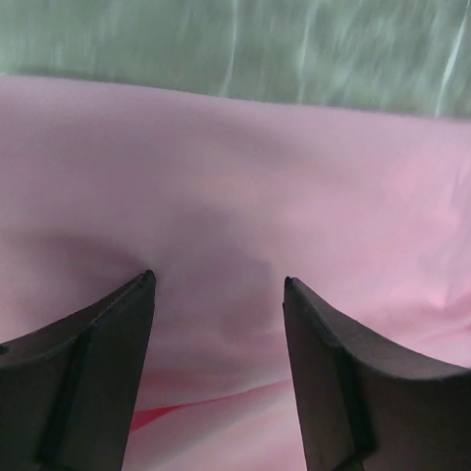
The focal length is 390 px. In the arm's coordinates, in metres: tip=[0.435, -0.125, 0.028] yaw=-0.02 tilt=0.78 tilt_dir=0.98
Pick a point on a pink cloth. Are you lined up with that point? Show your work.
Pink cloth: at (62, 188)
Going straight down, the gripper lands at: (203, 273)
Offset right in the image: about -0.052 m
Offset up in the image: about 0.038 m
Image right, in the arm's axes = (cos(yaw), sin(yaw)) = (cos(-0.02), sin(-0.02)) = (1.000, -0.020)
Image up, in the arm's axes = (-sin(yaw), cos(yaw)) = (0.020, 1.000)
Move = offset right * image right + offset up * image up = -0.052 * (1.000, -0.020) + 0.038 * (0.020, 1.000) = (-0.051, 0.039) m
Goal = tip + move = (0.435, -0.125) + (-0.051, 0.039) = (0.384, -0.086) m
Distance to move = sqrt((-0.051)^2 + 0.039^2) = 0.064 m
Lined up (within 0.02 m)? 0.064 >= 0.02, so no
